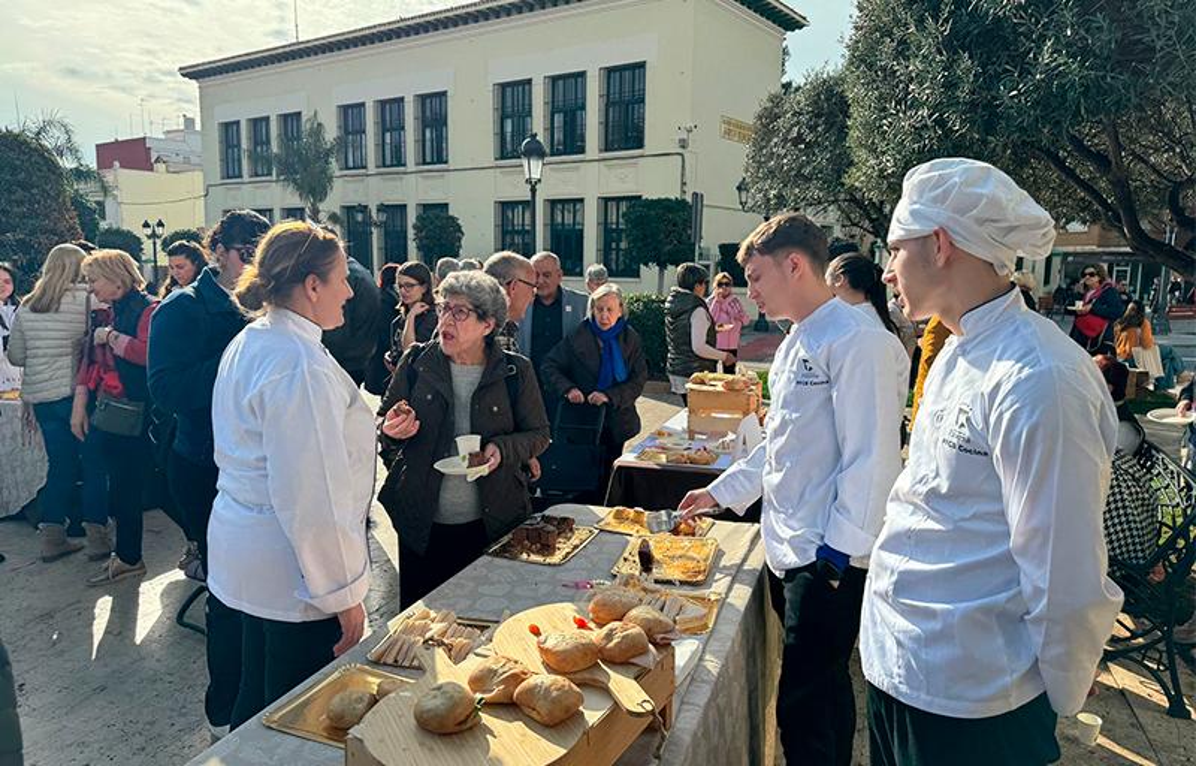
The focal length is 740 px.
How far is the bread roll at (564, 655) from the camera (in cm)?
159.0
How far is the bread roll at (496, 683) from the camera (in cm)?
150.2
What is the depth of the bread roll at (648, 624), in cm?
179.6
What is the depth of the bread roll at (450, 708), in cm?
134.4
